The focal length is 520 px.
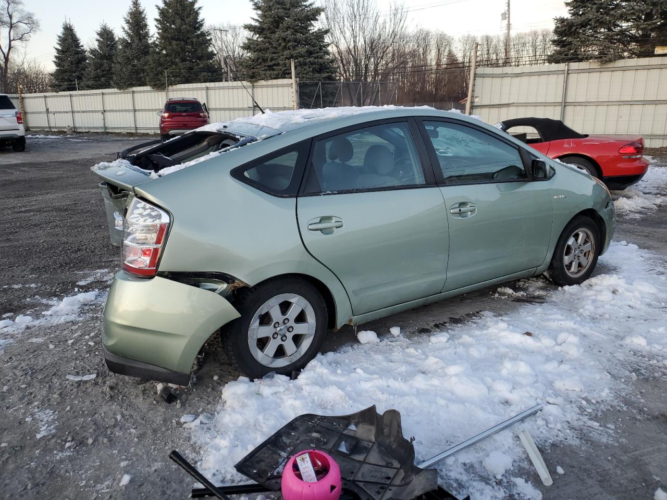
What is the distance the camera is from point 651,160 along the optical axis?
13.6 m

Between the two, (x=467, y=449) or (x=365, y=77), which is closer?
(x=467, y=449)

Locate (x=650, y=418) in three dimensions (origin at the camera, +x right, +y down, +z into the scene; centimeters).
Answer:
(166, 88, 272)

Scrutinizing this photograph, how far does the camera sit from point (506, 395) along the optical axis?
112 inches

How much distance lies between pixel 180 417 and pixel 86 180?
1039 cm

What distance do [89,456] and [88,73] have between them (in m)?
48.6

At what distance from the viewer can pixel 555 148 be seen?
8406mm

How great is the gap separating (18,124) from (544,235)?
18.6m

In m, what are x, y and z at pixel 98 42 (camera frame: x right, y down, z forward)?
(-19.61, -17.35, 43.53)

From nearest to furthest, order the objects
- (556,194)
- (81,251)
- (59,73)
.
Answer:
1. (556,194)
2. (81,251)
3. (59,73)

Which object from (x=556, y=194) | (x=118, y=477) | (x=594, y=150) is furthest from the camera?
(x=594, y=150)

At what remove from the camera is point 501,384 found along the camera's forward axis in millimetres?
2930

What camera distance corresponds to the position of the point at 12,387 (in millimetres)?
3092

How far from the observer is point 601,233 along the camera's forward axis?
466 centimetres

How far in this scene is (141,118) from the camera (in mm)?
28859

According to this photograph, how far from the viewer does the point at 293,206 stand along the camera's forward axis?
2.97m

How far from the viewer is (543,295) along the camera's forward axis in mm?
4391

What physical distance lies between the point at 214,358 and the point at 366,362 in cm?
99

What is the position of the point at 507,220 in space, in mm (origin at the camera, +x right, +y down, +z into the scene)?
(1279, -220, 3824)

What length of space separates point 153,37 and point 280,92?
768 inches

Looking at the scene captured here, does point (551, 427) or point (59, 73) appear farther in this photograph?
point (59, 73)

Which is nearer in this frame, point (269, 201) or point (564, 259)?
point (269, 201)

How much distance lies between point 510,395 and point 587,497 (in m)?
0.70
